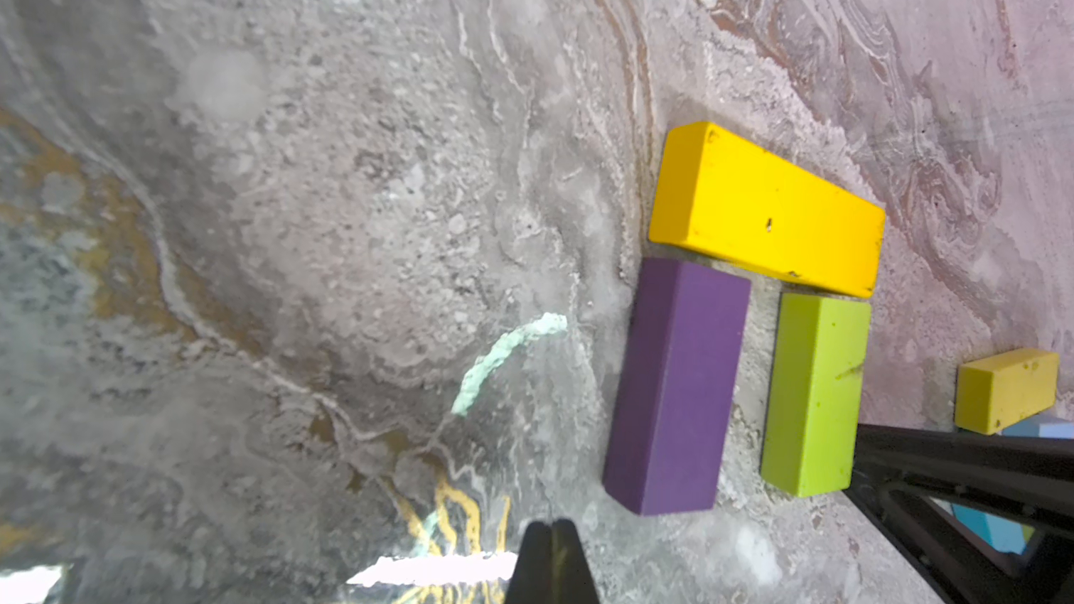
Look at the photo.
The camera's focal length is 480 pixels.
The purple block at pixel (672,407) is approximately 0.03m in width.
The estimated width of the long yellow block at pixel (743,209) is 0.03m.
Between the purple block at pixel (672,407) and the short yellow block at pixel (1008,386), the nearer to the camera turns out to be the purple block.
Of the lime green block at pixel (824,327) and the long yellow block at pixel (743,209), the more distant from the viewpoint is the lime green block.
